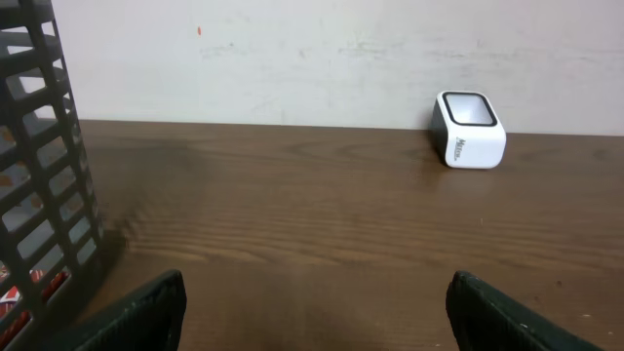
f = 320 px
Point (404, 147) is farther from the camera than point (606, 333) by 11.1 inches.
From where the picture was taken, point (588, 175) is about 18.8 inches away.
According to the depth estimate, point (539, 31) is 20.4 inches from the camera.
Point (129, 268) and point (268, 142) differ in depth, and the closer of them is point (129, 268).
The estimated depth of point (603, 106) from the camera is 23.0 inches.
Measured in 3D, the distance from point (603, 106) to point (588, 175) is 8.0 inches.
